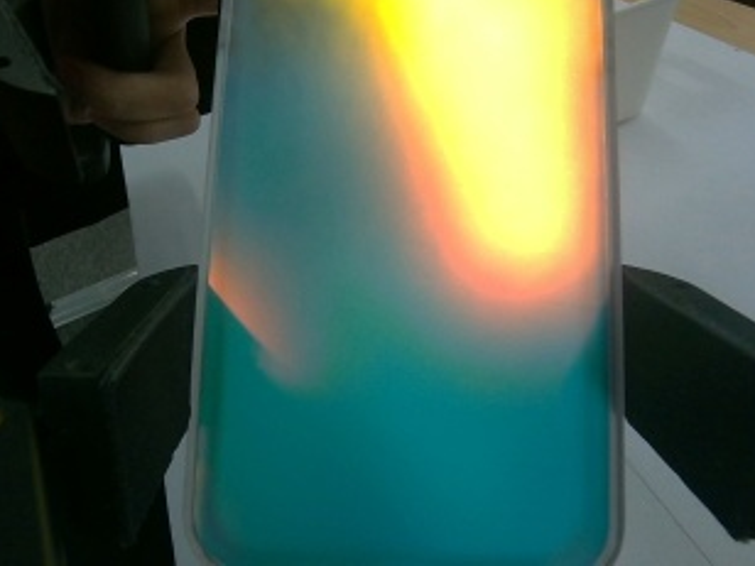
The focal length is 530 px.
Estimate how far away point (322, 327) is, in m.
0.082
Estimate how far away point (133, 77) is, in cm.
18.6
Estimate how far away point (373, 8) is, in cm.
8.9
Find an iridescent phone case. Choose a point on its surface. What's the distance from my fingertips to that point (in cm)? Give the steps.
Where the fingertips would meet: pixel (396, 302), depth ~ 11.2 cm
Iridescent phone case: pixel (403, 442), depth ~ 8.0 cm
Ahead = object depth - fingertip depth = 8.0 - 11.2 = -3.2 cm
Right of the fingertips ~ -0.2 cm
Down from the fingertips ~ 1.9 cm
Total distance = sqrt(ahead**2 + right**2 + down**2) = sqrt((-3.2)**2 + (-0.2)**2 + 1.9**2) = 3.7 cm
